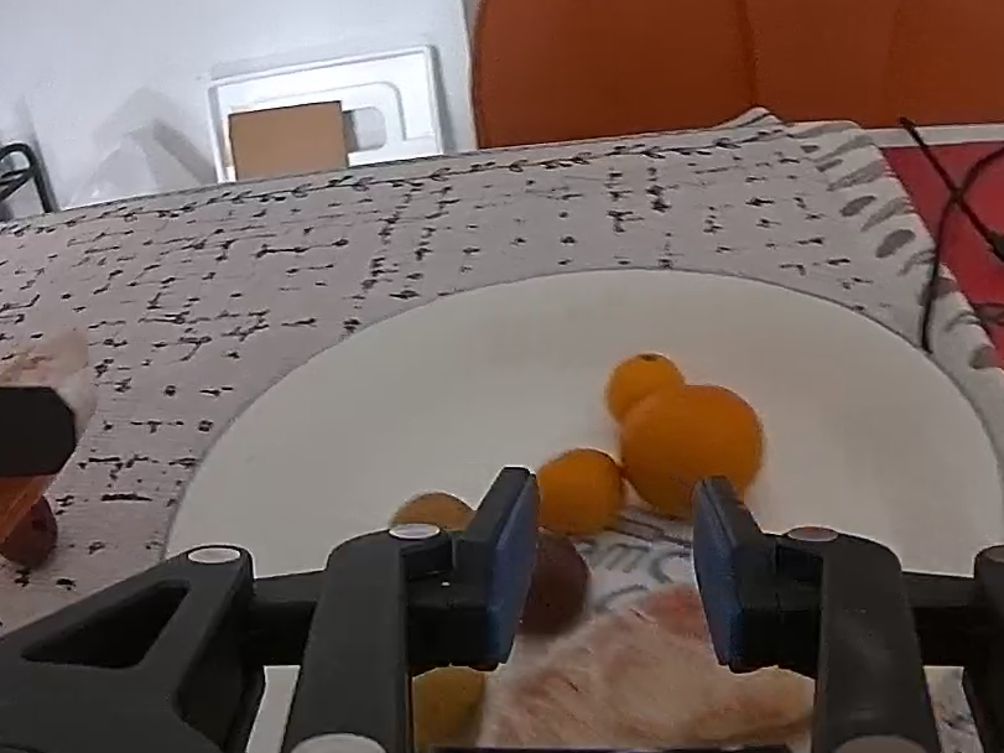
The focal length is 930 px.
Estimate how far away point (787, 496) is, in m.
0.245
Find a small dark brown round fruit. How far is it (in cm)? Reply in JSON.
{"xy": [561, 580], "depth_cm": 21.8}
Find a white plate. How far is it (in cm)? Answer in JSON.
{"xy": [458, 390], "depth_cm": 28.9}
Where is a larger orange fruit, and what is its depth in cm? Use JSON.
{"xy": [685, 435], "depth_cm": 23.5}
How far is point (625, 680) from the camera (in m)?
0.179
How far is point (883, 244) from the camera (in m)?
0.377
